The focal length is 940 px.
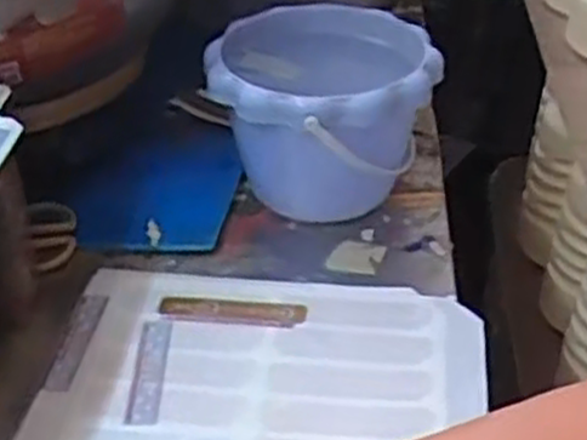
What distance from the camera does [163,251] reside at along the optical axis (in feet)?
2.150

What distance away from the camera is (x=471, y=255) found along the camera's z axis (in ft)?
3.946

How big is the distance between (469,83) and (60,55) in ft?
2.520

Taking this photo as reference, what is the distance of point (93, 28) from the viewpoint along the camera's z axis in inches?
23.79

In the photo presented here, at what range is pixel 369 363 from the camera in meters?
0.556

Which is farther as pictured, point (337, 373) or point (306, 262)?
point (306, 262)

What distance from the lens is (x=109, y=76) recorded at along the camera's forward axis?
665 millimetres

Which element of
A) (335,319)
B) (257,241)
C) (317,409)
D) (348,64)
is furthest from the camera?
(348,64)

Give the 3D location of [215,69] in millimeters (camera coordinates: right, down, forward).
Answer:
(-52, -101, 631)

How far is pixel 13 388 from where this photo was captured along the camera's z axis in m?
0.551

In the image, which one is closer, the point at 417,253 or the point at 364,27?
the point at 417,253

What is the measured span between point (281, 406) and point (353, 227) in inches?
7.24

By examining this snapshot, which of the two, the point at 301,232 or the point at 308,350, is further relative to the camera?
the point at 301,232

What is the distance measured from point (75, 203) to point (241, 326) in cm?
16.8

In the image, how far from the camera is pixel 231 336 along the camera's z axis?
0.581 m

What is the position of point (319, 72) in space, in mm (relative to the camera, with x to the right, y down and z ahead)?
(20, -114, 728)

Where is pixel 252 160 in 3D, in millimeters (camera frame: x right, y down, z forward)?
(-28, -41, 653)

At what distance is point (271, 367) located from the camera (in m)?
0.556

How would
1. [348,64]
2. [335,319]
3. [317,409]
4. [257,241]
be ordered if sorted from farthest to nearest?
[348,64] > [257,241] > [335,319] > [317,409]

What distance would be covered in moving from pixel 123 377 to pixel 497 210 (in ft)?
2.602

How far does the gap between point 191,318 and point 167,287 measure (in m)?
0.034

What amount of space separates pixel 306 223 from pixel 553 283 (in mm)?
425

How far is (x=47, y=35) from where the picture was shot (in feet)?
1.893
